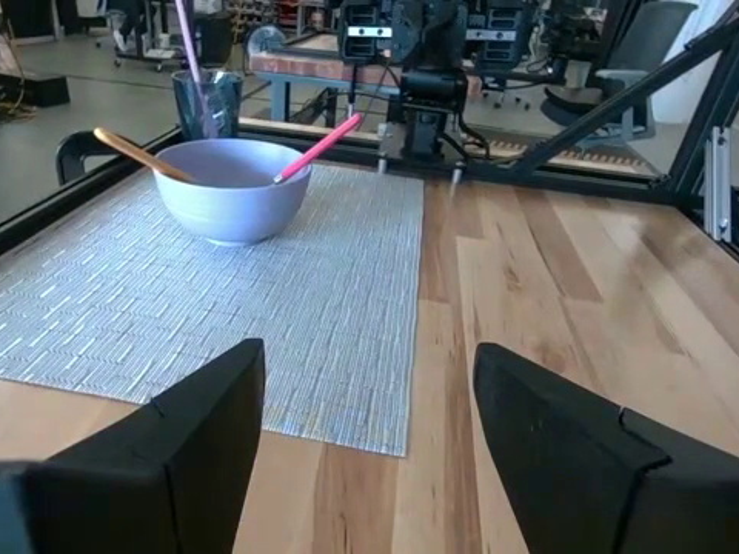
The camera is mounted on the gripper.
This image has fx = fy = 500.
What's the distance to the surface at x=171, y=436 from the camera position? 2.5 inches.
Distance of the pale purple bowl seen at x=224, y=208 from the lens? 16.7 inches.
Range to the surface at x=307, y=505? 10.0 inches.
Estimate the distance from the camera to the surface at x=70, y=388. 11.7 inches.
Depth reading at the surface at x=635, y=30? 97.5 inches.
Depth to the surface at x=628, y=171, please. 30.6 inches.
